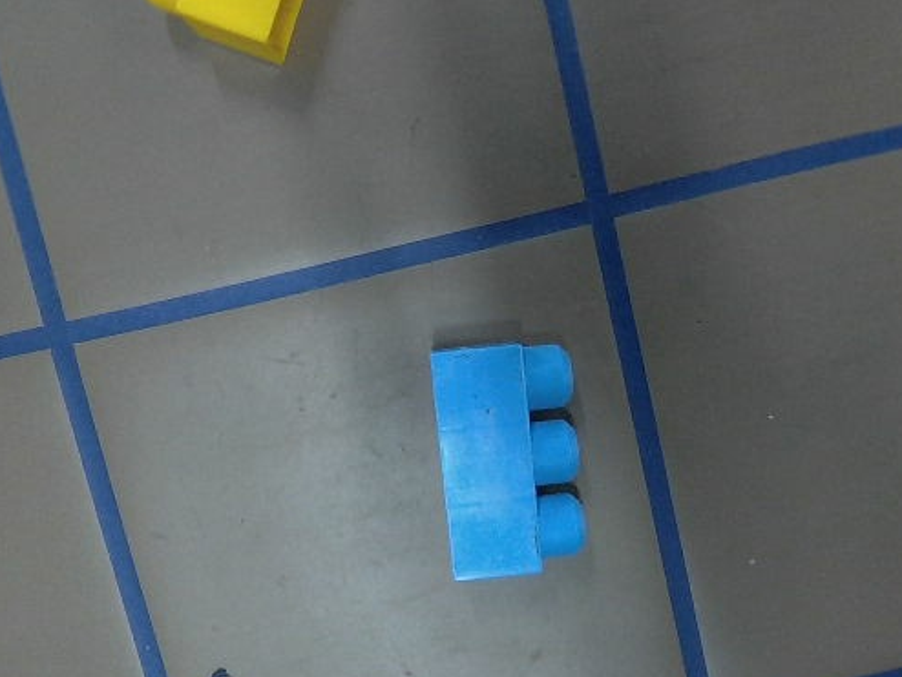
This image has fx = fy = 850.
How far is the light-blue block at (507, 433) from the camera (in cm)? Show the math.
Actual span ≈ 9.5 cm
Opposite edges: (499, 345), (520, 574)
Span in the image = √((520 − 499)² + (574 − 345)²) = 230 px
Distance = focal length × actual span ÷ span in the image = 850 × 9.5 ÷ 230 = 35.1 cm
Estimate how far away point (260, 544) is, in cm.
37.8
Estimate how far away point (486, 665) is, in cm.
38.7
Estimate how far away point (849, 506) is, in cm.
38.1
